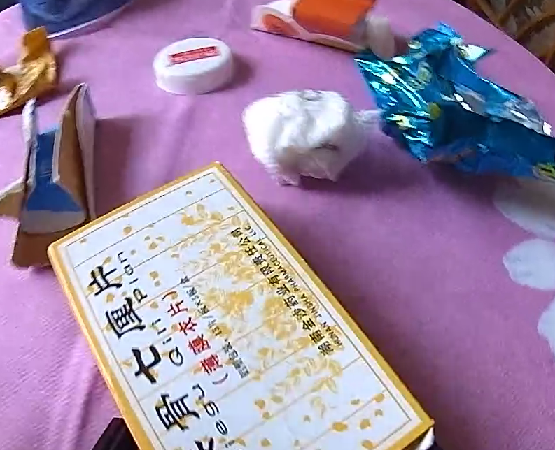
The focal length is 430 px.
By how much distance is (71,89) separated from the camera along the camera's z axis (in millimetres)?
212

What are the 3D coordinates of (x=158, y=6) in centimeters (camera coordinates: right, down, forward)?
(-7.9, -15.5, 26.4)

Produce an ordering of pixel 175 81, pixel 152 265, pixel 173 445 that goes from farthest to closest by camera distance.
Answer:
pixel 175 81, pixel 152 265, pixel 173 445

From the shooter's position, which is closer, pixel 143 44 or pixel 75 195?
pixel 75 195

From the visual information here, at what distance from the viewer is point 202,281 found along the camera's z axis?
4.23 inches

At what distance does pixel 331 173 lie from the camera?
0.157 meters

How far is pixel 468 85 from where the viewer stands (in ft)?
0.557

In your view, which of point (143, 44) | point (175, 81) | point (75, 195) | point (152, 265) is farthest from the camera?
point (143, 44)

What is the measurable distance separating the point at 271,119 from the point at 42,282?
103mm

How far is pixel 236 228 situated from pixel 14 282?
0.306ft

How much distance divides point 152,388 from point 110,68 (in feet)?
0.640

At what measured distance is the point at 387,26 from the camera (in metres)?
0.223

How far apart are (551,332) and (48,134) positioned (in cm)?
20.5

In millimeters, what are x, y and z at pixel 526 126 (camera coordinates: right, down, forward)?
(94, -42, 142)

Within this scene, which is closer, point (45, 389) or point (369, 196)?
point (45, 389)

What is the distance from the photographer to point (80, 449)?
106 mm

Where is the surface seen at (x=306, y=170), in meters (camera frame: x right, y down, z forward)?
(0.011, -0.020, 0.157)

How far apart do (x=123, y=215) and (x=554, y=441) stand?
159 millimetres

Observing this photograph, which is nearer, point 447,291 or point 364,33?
point 447,291

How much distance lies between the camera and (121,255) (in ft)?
0.367

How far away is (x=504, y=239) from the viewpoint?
158 mm

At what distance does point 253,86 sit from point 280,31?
52 millimetres

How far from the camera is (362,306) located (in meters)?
0.139
